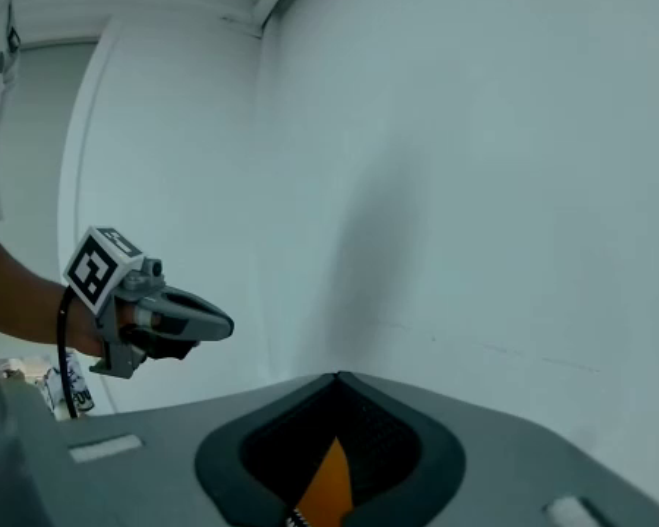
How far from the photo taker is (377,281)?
60.8 cm

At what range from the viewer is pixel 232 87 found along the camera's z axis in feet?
3.547

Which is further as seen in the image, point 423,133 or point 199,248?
point 199,248

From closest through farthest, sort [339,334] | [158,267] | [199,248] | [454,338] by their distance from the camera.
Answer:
[158,267] → [454,338] → [339,334] → [199,248]

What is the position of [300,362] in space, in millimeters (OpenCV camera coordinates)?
(-127, 428, 905)

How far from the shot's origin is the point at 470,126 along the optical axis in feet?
1.224

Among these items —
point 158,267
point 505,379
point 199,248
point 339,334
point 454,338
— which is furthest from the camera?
point 199,248

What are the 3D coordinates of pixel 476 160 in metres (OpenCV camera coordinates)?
(0.298, -0.214, 0.375)

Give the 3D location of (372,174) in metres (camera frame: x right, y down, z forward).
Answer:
(0.121, -0.254, 0.598)

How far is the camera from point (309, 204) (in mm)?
829

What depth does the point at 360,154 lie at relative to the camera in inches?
24.69

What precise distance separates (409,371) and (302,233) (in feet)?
2.012

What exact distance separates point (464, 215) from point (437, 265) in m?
0.126

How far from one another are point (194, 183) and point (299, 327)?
0.906m

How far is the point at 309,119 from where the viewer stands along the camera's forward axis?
817 mm

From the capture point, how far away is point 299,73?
0.875 m

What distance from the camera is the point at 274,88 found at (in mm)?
1048

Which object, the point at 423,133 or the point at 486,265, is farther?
the point at 423,133

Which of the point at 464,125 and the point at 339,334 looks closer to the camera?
the point at 464,125

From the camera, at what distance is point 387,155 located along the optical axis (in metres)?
0.553

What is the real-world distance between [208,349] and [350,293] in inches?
35.23

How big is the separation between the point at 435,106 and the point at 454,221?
28.5cm

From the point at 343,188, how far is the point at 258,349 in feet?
3.325
